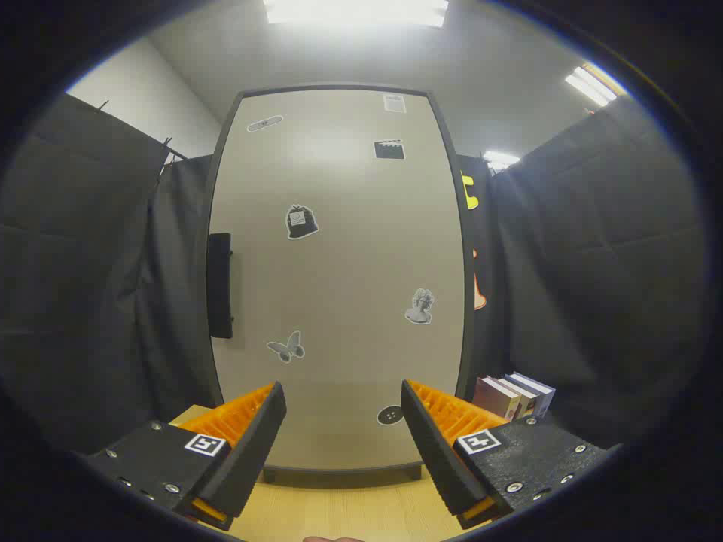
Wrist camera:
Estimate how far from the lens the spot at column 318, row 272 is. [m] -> about 0.294 meters
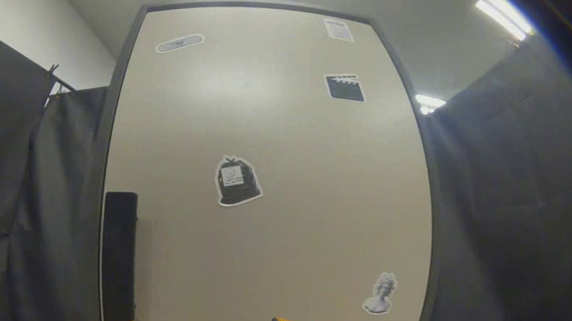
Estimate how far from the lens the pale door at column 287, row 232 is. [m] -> about 0.228 meters
